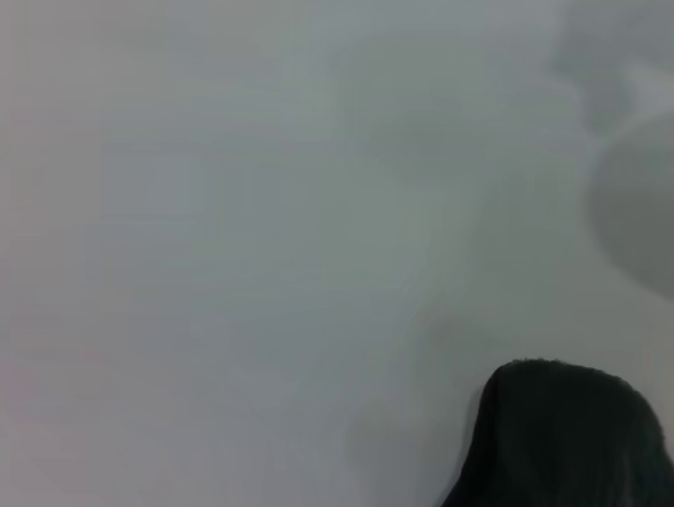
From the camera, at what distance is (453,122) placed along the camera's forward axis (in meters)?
0.30

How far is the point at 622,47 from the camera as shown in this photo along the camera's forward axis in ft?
0.98

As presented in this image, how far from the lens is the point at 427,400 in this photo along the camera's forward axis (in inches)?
9.83

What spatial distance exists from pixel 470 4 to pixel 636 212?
0.345ft

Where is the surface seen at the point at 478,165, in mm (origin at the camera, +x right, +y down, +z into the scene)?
(47, -29, 285)

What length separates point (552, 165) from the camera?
0.28m

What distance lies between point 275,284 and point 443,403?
0.07 meters

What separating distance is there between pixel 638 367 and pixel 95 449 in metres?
0.16

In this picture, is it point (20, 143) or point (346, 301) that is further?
point (20, 143)

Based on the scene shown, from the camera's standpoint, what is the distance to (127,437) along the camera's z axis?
0.854 ft

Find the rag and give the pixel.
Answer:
(583, 497)

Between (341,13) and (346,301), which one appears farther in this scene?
(341,13)

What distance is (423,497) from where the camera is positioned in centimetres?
23.7

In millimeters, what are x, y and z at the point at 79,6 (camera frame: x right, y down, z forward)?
(-104, -100, 353)

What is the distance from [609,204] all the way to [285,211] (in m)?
0.10

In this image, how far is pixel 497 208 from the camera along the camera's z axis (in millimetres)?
276

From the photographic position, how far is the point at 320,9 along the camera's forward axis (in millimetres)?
331
